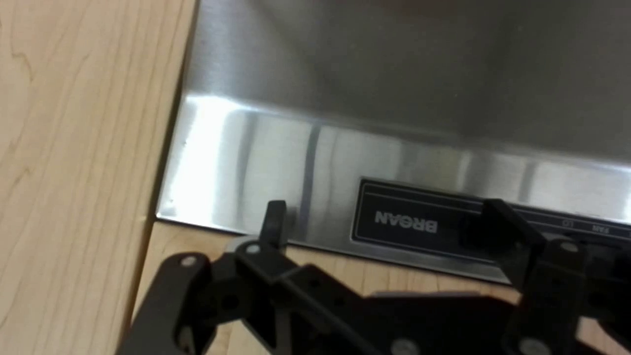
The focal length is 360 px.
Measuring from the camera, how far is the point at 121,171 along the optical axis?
7.15 inches

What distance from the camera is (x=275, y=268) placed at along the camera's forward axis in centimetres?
10.2

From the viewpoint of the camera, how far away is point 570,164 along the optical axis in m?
0.170

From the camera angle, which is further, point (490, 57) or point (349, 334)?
point (490, 57)

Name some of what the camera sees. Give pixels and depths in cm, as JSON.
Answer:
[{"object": "black control strip", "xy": [402, 224], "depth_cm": 17.1}]

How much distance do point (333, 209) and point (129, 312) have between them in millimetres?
109

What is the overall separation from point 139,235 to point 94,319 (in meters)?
0.044

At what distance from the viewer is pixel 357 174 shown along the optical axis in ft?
0.573

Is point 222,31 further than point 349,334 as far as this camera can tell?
Yes

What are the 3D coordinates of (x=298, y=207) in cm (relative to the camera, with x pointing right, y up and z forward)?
(-0.9, -1.4, 17.4)

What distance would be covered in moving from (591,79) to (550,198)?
0.201ft

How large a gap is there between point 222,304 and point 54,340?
11.9 cm

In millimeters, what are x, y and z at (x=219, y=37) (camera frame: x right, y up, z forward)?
(-50, 71, 182)

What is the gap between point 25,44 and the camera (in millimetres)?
197

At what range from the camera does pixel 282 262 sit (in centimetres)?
10.6

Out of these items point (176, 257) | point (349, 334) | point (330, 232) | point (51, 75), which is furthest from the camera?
point (51, 75)

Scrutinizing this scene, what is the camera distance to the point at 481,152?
0.173 meters

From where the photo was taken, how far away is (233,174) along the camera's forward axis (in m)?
0.177
